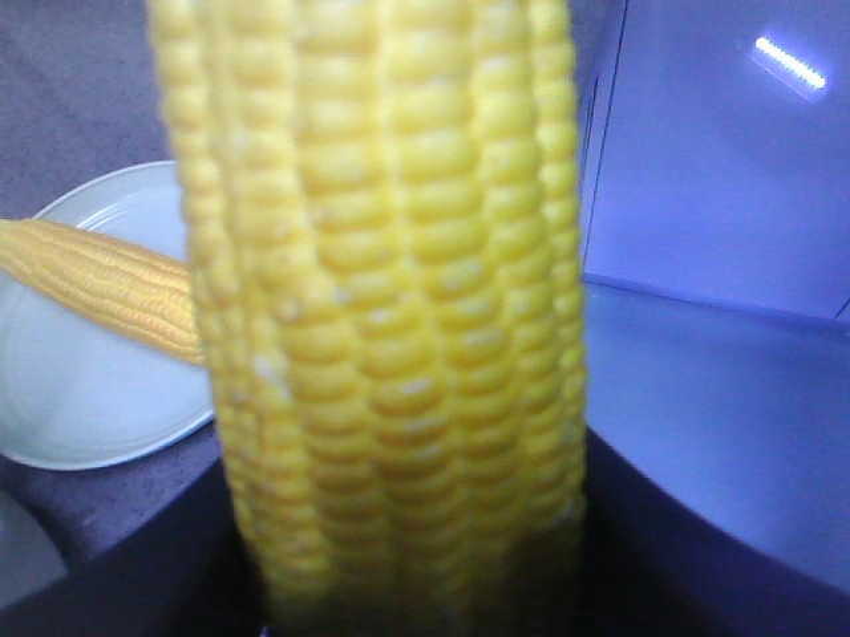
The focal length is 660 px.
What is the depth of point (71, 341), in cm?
37.6
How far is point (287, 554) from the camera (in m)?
0.078
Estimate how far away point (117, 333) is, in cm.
36.8
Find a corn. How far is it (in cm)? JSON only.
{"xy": [373, 149], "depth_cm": 6.4}
